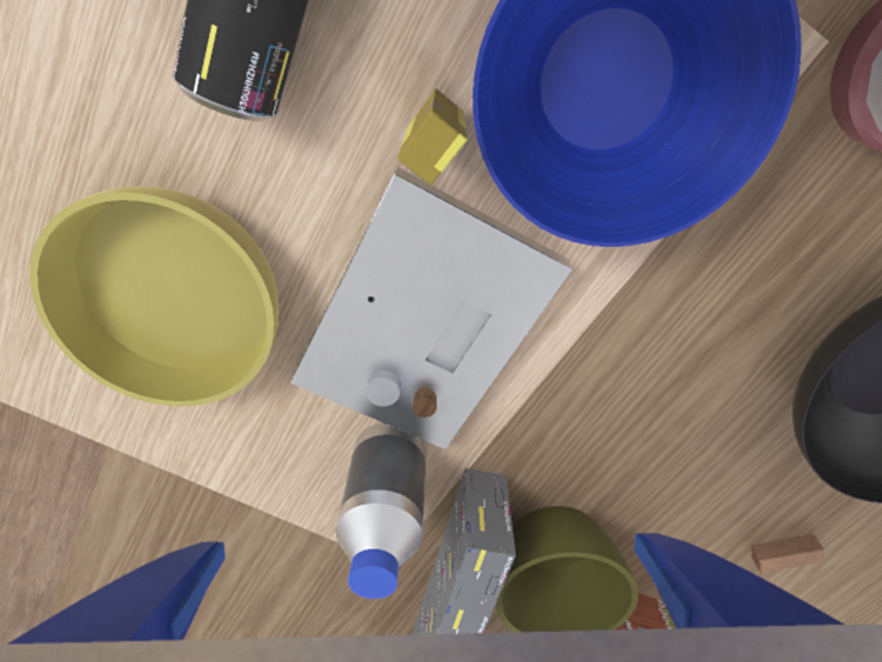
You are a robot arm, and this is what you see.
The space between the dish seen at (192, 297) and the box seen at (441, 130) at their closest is 0.116 m.
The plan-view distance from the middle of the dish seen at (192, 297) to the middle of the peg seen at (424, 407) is 0.185 m.
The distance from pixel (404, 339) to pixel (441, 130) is 0.164 m.
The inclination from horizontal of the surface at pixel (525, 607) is 78 deg.
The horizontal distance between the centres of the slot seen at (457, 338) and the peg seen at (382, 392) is 0.064 m.
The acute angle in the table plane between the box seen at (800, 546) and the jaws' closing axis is 16 deg.
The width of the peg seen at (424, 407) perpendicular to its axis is 0.017 m.
